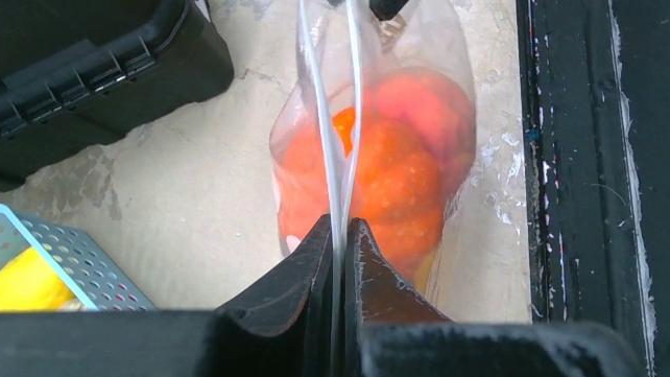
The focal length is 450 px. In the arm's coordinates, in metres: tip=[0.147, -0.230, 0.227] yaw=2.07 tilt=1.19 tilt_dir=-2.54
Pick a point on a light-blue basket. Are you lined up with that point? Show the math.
Light-blue basket: pixel (3, 231)
Where the gripper would land if lowered vertically: (426, 274)
Gap right in the image ≈ -0.334 m
Gap up in the image ≈ 0.033 m
Image right, in the arm's axes = (cos(yaw), sin(yaw)) = (cos(2.07), sin(2.07)) = (-0.479, 0.878)
Image up, in the arm's axes = (-sin(yaw), cos(yaw)) = (-0.878, -0.479)
Move = gap right * image right + gap up * image up = -0.334 * (-0.479, 0.878) + 0.033 * (-0.878, -0.479) = (0.131, -0.309) m
Goal = tip + move = (0.147, -0.230) + (0.131, -0.309) = (0.278, -0.539) m
Distance to move = sqrt(0.131^2 + (-0.309)^2) = 0.336 m
Lined up (within 0.02 m)? 0.336 >= 0.02, so no
